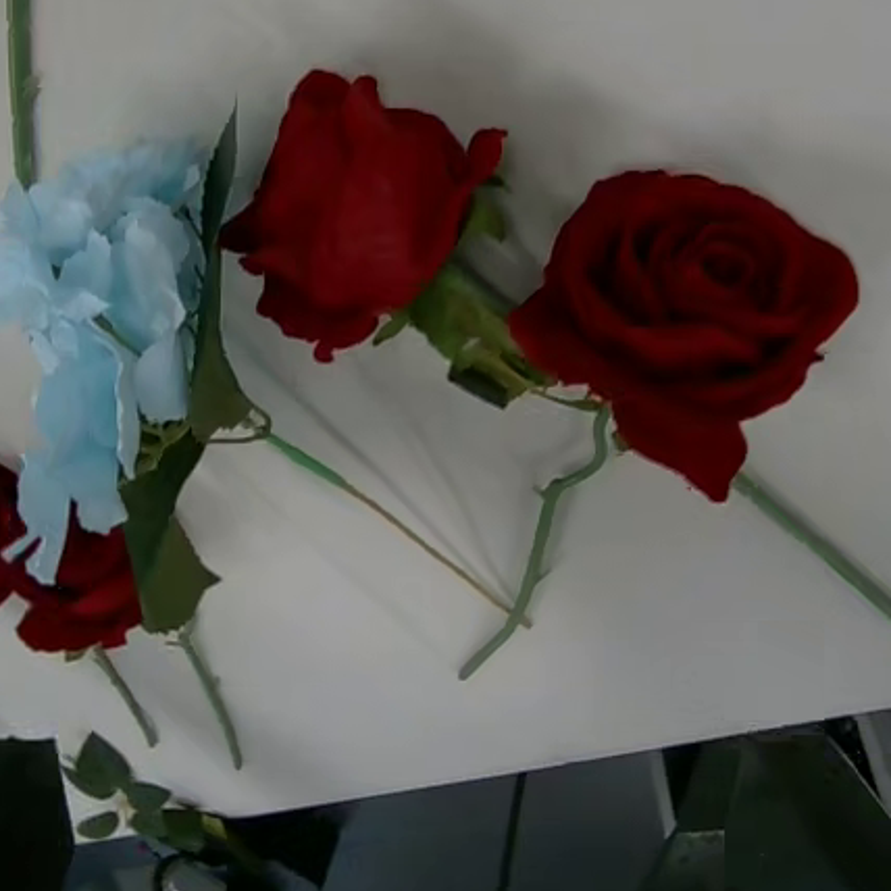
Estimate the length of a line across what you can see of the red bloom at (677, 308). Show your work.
True size: about 7.8 cm
Endpoints: (561, 229), (796, 390)
Size in pixels = sqrt((796 - 561)^2 + (390 - 229)^2) = 285 px
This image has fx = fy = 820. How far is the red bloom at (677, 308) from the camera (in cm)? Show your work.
Distance = focal length * true size / size in pixels = 820 * 7.8 / 285 = 22.4 cm
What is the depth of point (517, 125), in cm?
25.5
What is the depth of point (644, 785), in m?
1.847
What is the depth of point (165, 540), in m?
0.303
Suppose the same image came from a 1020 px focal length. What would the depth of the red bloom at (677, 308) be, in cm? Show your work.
Distance = focal length * true size / size in pixels = 1020 * 7.8 / 285 = 27.9 cm
